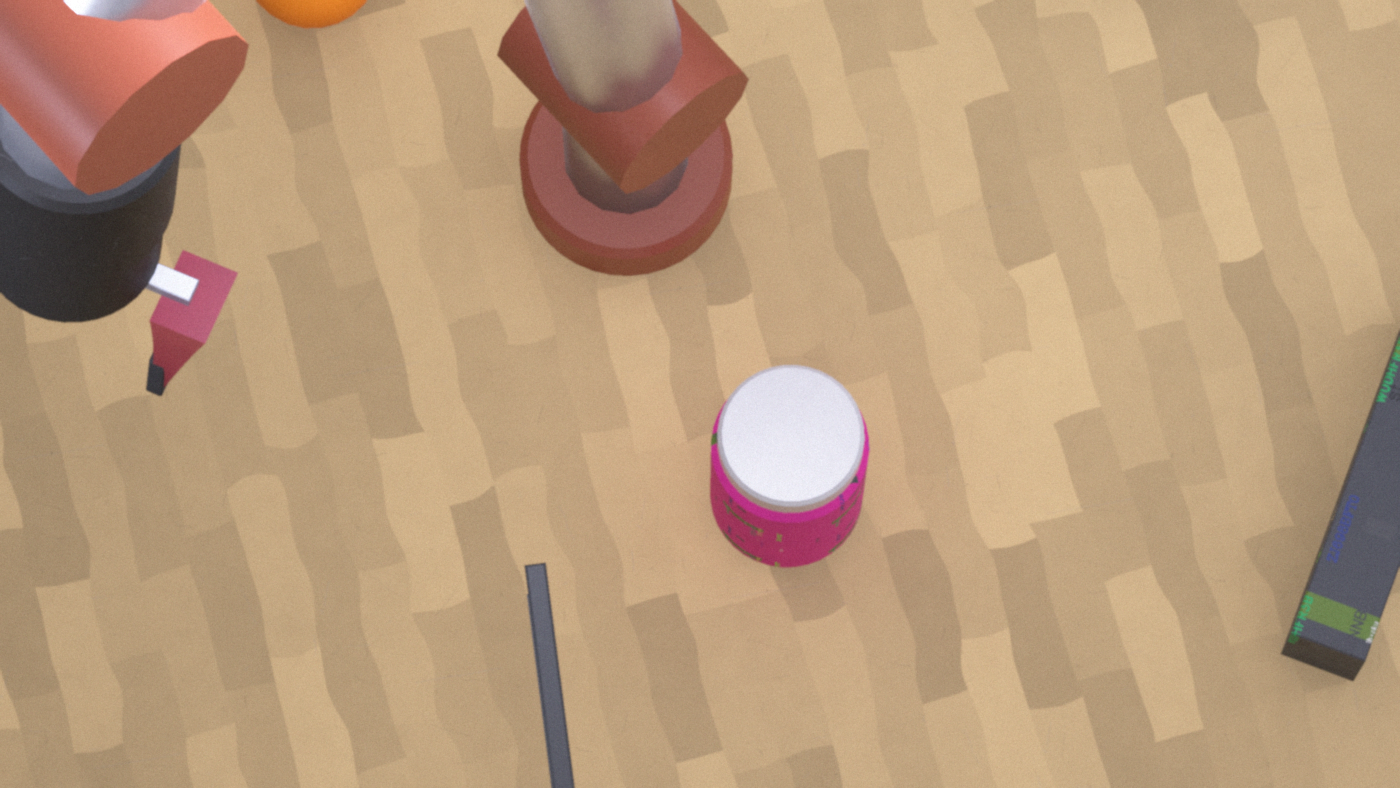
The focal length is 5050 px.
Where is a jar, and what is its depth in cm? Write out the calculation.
Position in the image: (788, 466)
Opposite edges: (710, 466), (866, 466)
Span in the image = 866 - 710 = 156 px
True span ≈ 7.1 cm
Distance from the camera = focal length * true span / span in the image = 5050 * 7.1 / 156 = 229.8 cm
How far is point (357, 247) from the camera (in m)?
2.384
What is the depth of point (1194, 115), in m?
2.403
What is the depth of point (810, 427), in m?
2.246
